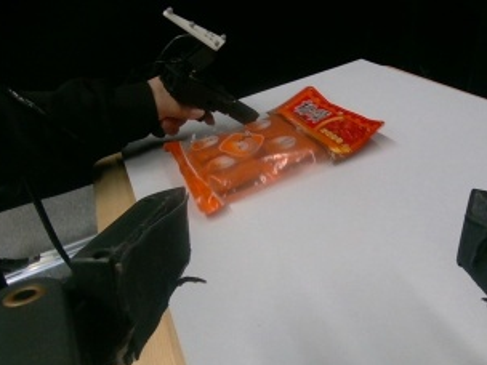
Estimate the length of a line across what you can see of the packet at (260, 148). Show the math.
True size ≈ 24.3 cm
Endpoints: (184, 180), (350, 111)
Size in pixels = √((350 − 184)² + (180 − 111)²) = 180 px
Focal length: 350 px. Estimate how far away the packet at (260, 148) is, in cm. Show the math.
Distance from the camera = focal length × true size / size in pixels = 350 × 24.3 / 180 = 47.2 cm
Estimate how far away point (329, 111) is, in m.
0.499
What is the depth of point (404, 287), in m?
0.279
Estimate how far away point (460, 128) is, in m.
0.458
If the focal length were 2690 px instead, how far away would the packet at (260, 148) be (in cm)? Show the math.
Distance from the camera = focal length × true size / size in pixels = 2690 × 24.3 / 180 = 363.1 cm
